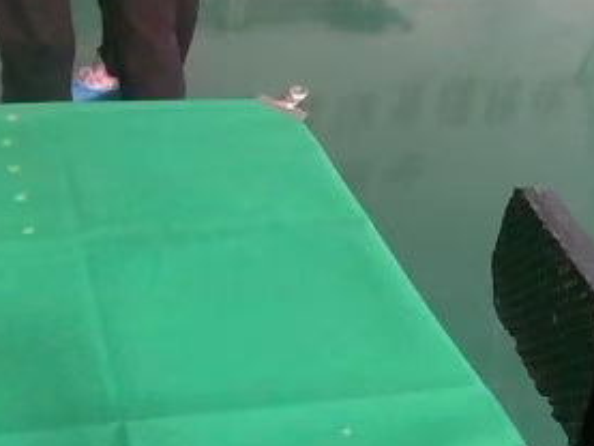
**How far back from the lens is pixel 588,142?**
88.6 inches

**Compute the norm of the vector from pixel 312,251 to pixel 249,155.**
6.9 inches

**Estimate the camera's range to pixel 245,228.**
38.2 inches

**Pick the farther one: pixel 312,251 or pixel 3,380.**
pixel 312,251

